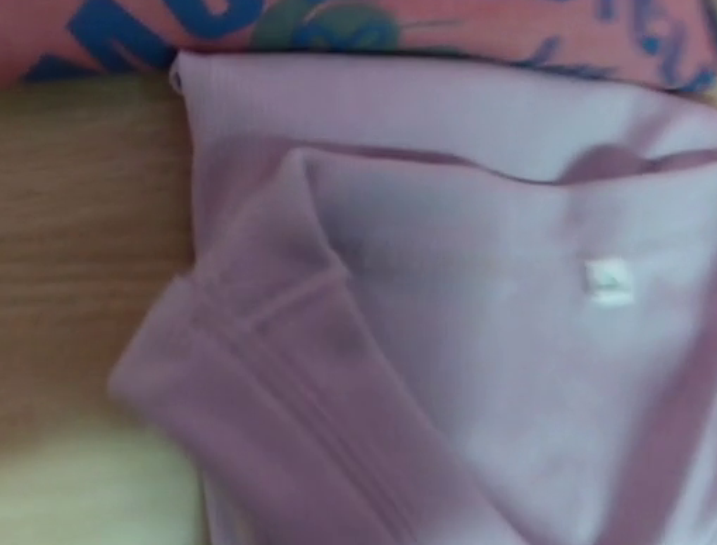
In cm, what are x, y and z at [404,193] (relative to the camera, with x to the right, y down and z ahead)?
(1.1, -1.8, 13.7)

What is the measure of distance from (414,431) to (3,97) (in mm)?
121

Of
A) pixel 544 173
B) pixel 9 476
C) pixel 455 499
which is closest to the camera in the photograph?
pixel 9 476

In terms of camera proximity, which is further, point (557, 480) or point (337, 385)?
point (557, 480)

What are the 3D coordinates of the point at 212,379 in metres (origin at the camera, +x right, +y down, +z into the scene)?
(-0.030, 0.022, 0.116)

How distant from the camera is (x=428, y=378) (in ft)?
0.472

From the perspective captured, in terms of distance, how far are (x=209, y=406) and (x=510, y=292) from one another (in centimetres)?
8.4

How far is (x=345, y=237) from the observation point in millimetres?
132

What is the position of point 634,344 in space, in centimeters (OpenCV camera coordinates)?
(9.1, 2.1, 17.7)

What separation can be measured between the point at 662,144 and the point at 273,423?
0.160 meters

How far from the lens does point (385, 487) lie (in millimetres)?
123

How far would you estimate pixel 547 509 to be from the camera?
0.525ft

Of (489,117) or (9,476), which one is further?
(489,117)

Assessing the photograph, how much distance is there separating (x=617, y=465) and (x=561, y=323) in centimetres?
5.6

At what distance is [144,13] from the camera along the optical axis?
0.108m

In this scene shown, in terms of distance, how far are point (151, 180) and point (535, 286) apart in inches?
4.06

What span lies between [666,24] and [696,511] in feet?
0.553

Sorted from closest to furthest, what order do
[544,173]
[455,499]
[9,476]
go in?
[9,476] < [455,499] < [544,173]

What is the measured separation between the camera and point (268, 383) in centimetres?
11.8

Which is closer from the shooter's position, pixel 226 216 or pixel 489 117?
pixel 226 216

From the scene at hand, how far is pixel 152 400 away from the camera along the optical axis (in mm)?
115

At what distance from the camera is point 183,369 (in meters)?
0.116

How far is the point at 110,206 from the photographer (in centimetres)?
12.2
